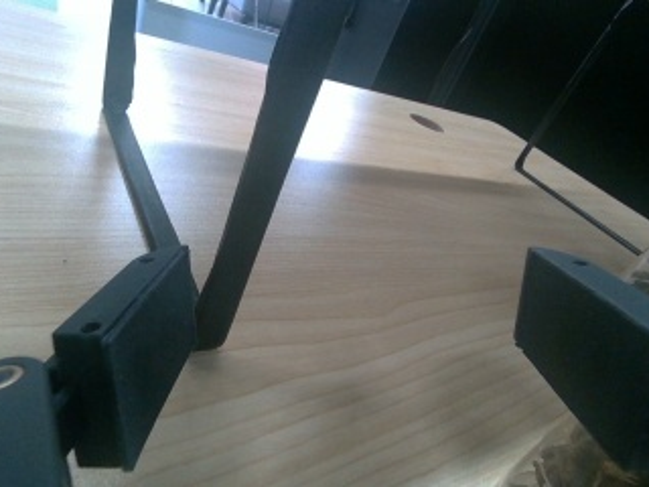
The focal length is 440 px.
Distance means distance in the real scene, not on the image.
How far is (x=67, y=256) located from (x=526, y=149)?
50.7cm

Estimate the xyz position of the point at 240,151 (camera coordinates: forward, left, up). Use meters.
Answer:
(0.290, 0.056, 0.061)

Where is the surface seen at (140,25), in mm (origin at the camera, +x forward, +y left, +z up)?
(1630, 688, 817)

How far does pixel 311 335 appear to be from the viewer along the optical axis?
0.178 metres

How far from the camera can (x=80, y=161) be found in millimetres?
214

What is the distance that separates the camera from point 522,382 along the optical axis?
20.5 cm

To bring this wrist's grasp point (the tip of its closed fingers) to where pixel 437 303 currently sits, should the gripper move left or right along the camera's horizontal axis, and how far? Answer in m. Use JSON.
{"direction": "right", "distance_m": 0.051}

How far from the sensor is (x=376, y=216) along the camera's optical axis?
0.287 meters

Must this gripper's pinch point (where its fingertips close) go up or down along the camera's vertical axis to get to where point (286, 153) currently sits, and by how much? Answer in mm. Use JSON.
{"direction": "up", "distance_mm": 30}

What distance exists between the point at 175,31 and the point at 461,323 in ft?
6.019

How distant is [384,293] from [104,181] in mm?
146

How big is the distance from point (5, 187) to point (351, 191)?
0.643ft

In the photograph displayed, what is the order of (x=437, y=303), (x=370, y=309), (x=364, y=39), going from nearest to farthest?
(x=370, y=309) → (x=437, y=303) → (x=364, y=39)

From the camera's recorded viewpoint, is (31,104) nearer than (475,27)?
Yes

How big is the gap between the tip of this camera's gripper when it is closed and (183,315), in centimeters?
4.4

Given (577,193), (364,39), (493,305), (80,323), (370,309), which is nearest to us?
(80,323)

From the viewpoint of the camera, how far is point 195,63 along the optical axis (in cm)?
40.2

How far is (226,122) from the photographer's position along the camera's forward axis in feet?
1.041

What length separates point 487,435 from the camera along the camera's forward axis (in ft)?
0.562

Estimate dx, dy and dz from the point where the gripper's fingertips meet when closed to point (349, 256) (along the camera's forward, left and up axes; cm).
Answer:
(12.3, -0.5, 0.0)

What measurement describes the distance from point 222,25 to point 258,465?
195.0 centimetres

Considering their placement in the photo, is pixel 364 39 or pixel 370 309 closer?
pixel 370 309

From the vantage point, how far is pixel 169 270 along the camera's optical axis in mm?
86

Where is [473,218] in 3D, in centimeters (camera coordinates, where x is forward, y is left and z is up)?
(35.0, -11.8, 2.0)

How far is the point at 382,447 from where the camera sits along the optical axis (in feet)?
0.487

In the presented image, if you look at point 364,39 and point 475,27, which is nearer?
point 475,27

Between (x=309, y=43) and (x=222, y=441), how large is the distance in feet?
0.363
